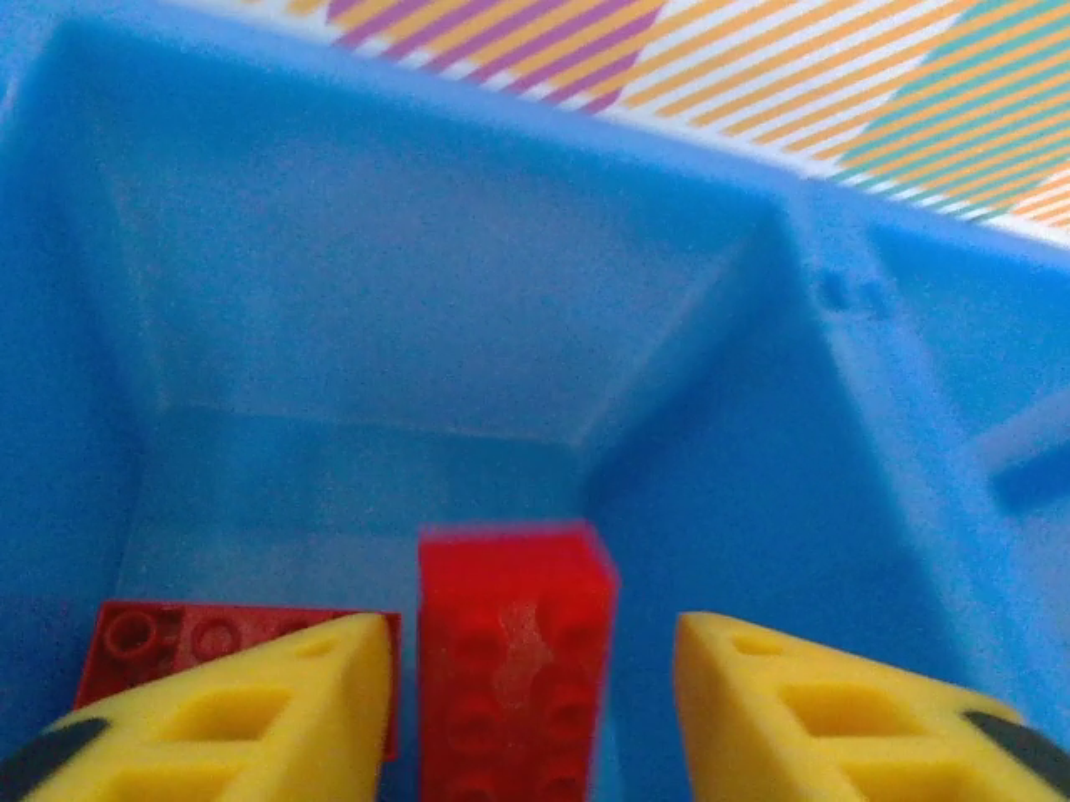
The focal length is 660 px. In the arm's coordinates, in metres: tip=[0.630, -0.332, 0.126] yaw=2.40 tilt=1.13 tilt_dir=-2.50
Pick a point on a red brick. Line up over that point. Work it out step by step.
Red brick: at (517, 644)
Going straight down, the gripper lands at: (531, 651)
Gap right in the image ≈ -0.005 m
Gap up in the image ≈ -0.002 m
Image right, in the arm's axes = (cos(yaw), sin(yaw)) = (cos(2.40), sin(2.40)) = (-0.737, 0.675)
Image up, in the arm's axes = (-sin(yaw), cos(yaw)) = (-0.675, -0.737)
Move = gap right × image right + gap up × image up = -0.005 × (-0.737, 0.675) + (-0.002) × (-0.675, -0.737) = (0.005, -0.002) m
Target = tip + move = (0.630, -0.332) + (0.005, -0.002) = (0.635, -0.334) m
Length of the move = √(0.005² + (-0.002)²) = 0.005 m
Lined up before moving (within 0.02 m)? 0.005 < 0.02, so yes
